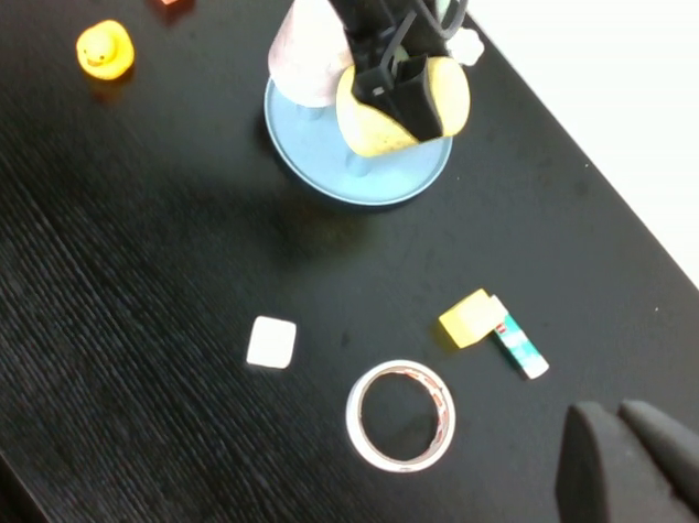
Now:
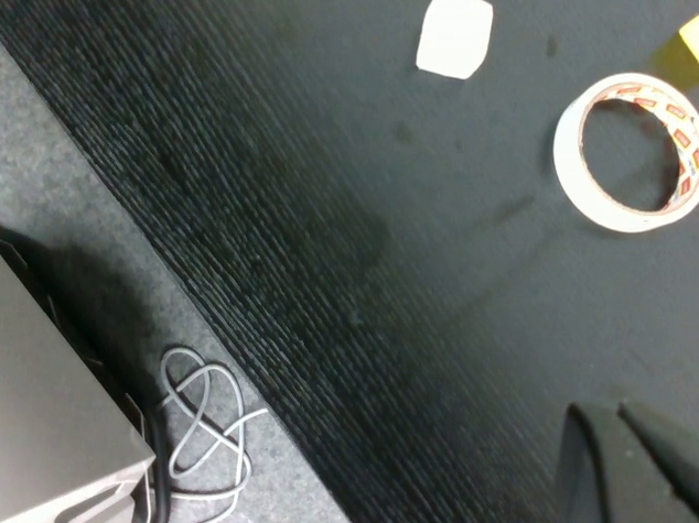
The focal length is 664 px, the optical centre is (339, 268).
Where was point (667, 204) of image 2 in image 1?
[428, 448]
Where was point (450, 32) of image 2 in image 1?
[266, 344]
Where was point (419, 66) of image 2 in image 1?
[249, 362]
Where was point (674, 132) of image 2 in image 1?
[433, 394]
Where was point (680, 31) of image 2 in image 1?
[440, 318]
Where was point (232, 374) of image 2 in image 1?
out of view
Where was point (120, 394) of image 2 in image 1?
out of view
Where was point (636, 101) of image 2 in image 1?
[406, 373]
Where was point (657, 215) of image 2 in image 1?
[416, 463]
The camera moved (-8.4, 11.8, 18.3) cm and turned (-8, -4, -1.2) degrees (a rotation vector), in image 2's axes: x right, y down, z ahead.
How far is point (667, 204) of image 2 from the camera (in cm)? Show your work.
Same point in image 1: (428, 448)
Lens distortion: small
Without the rotation = (428, 448) rotated by (8, 4, 1.2) degrees = (470, 355)
Shift in x = 470 - 667 = -197 px
Pixels from centre = 470 - 339 = 131 px
Depth = (focal length * move right - pixels from centre * move ahead) / shift = (664 * (-8.4) - 131 * 18.3) / (-197) = (-5577.6 - 2397.3) / (-197) = -7974.9 / (-197) = 40.5 cm
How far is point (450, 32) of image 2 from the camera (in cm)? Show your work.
Same point in image 1: (266, 344)
Lens distortion: small
Without the rotation = (266, 344) rotated by (8, 4, 1.2) degrees = (312, 250)
Shift in y = 250 - 32 = 218 px
Pixels from centre = 250 - 268 = -18 px
Depth = (focal length * move down - pixels from centre * move ahead) / shift = (664 * 11.8 - (-18) * 18.3) / 218 = (7835.2 - (-329.4)) / 218 = 8164.6 / 218 = 37.5 cm
